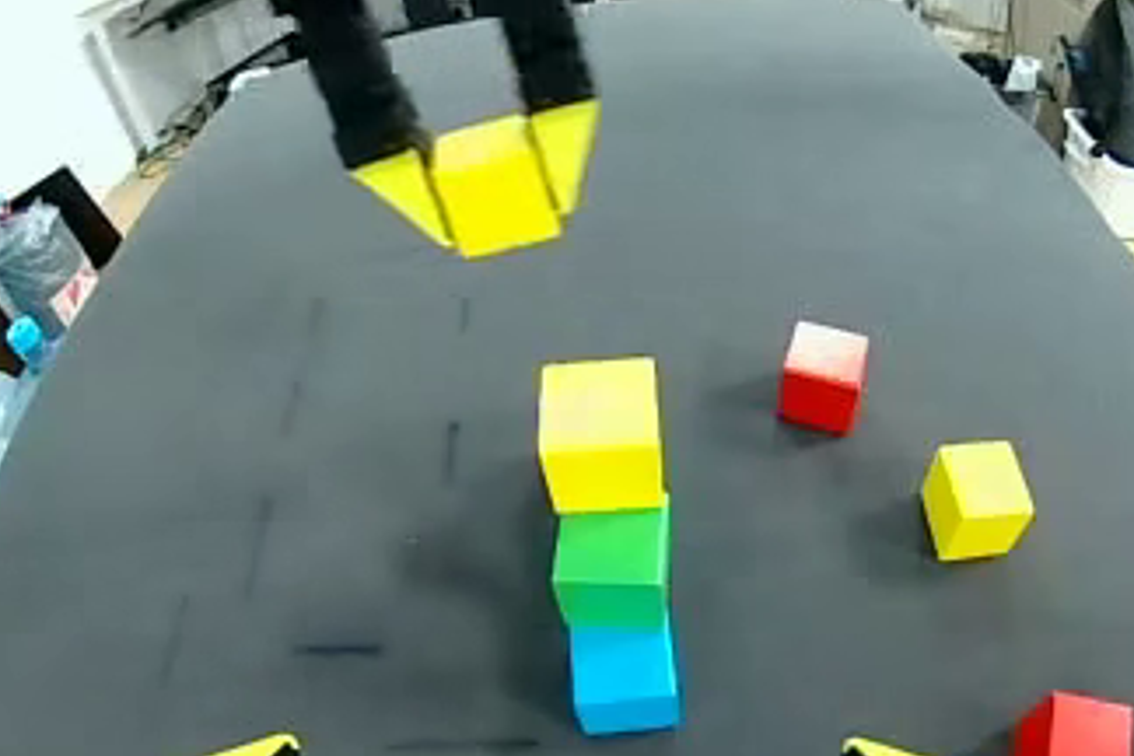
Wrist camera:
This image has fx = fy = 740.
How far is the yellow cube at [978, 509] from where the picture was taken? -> Depth: 21.8 cm.
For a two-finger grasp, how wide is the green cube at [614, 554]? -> Around 3.0 cm across.
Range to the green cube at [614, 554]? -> It's 19.5 cm away.
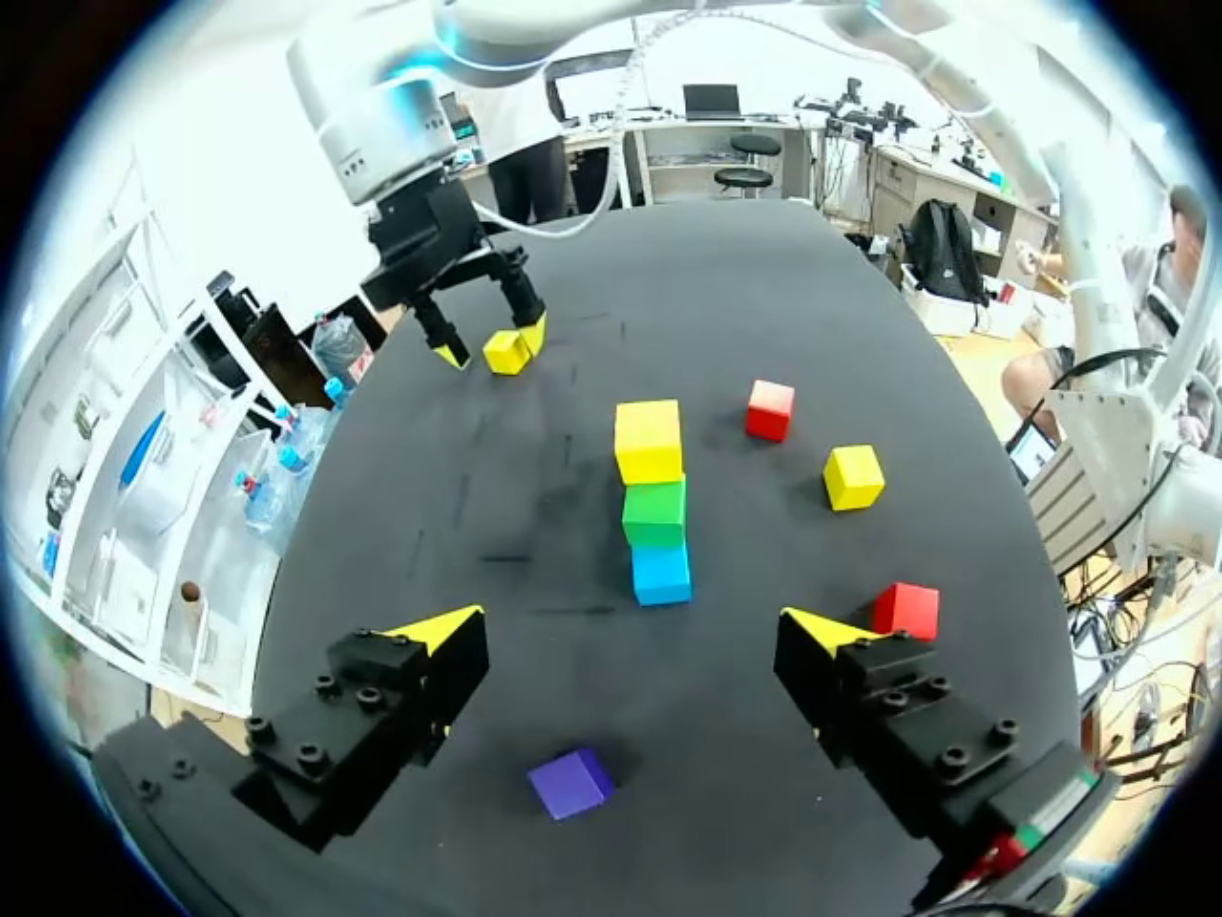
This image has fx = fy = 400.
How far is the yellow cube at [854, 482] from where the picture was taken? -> Depth: 21.8 cm.
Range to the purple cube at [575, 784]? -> It's 14.7 cm away.
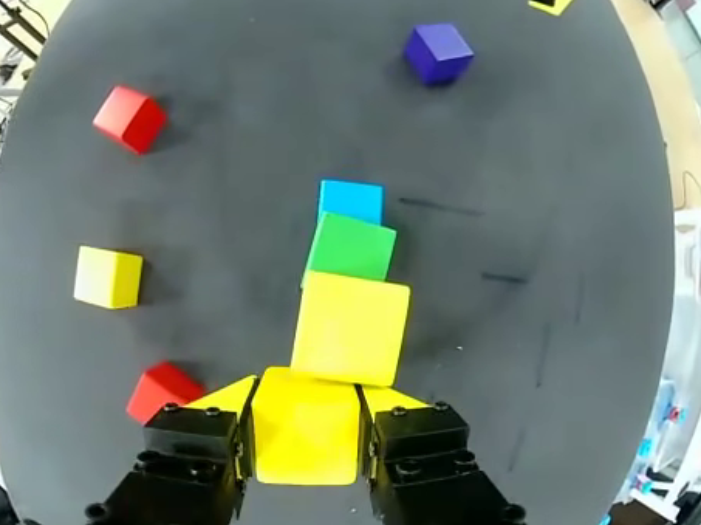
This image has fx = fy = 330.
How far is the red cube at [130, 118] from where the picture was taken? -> Depth: 15.1 cm.
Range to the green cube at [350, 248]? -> It's 11.8 cm away.
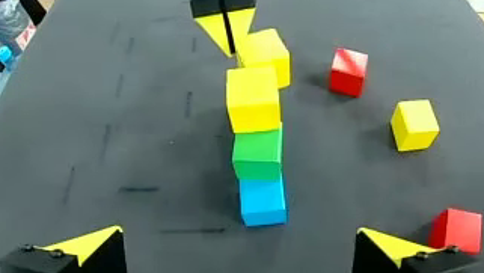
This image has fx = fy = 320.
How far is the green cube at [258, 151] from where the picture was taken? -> Depth: 19.5 cm.
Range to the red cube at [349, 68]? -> It's 26.2 cm away.
